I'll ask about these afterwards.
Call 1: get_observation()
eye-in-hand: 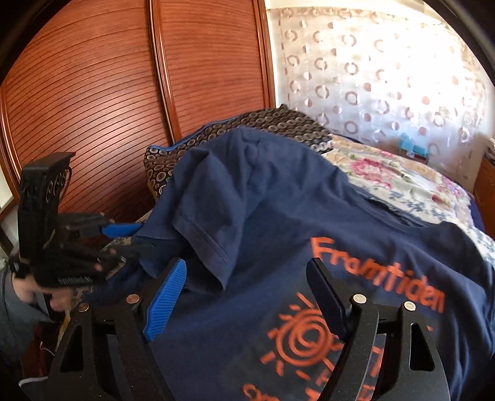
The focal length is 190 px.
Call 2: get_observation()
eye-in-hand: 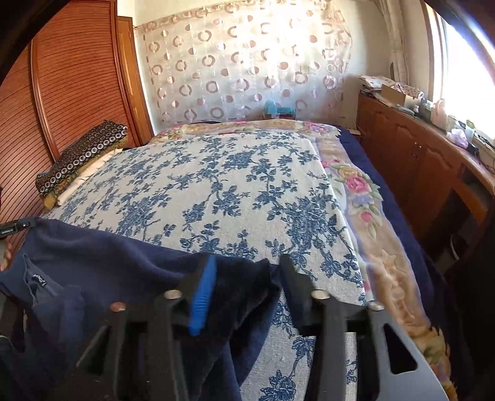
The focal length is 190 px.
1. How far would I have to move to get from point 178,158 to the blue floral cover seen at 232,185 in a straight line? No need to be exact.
145 millimeters
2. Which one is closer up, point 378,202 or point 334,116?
point 378,202
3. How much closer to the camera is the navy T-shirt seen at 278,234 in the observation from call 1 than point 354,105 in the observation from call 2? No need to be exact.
1360 millimeters
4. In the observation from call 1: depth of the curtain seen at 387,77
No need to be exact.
1082 millimeters
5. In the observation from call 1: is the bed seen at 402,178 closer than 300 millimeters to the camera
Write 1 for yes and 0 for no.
0
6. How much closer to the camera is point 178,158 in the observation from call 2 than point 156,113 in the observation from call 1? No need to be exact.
342 millimeters
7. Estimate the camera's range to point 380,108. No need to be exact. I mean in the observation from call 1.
1327 millimeters
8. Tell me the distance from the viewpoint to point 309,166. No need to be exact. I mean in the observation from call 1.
293 millimeters
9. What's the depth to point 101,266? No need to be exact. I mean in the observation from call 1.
144 millimeters
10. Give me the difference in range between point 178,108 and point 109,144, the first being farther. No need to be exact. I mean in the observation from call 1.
138 millimeters
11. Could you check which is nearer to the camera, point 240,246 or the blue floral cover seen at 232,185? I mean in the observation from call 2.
point 240,246
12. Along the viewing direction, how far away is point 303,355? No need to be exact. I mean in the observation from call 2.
96 millimeters
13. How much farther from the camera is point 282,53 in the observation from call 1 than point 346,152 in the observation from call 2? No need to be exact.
743 millimeters
